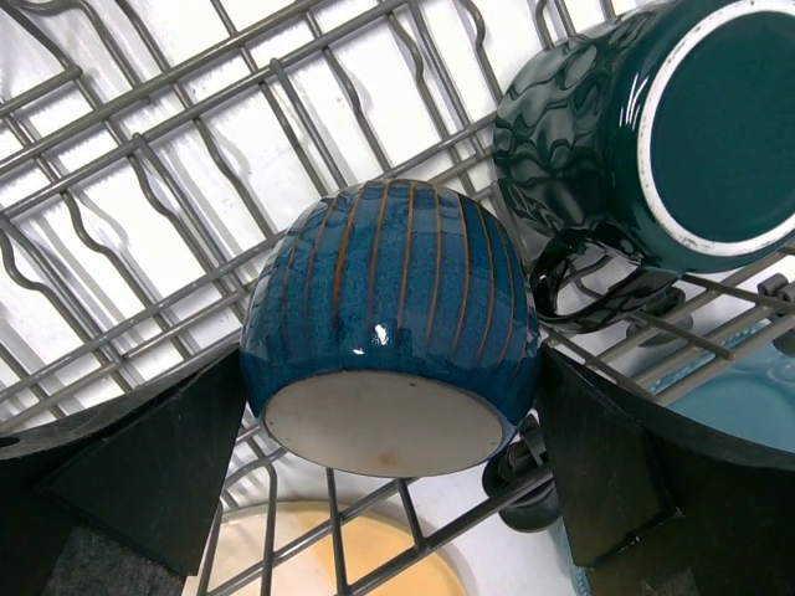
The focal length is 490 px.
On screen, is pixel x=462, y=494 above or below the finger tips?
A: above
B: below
B

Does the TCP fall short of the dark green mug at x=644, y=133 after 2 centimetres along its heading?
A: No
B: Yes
B

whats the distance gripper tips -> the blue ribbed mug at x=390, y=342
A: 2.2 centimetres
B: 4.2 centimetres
B

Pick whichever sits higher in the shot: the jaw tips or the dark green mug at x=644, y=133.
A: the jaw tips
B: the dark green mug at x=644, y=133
B

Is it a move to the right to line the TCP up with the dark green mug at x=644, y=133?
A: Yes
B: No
A

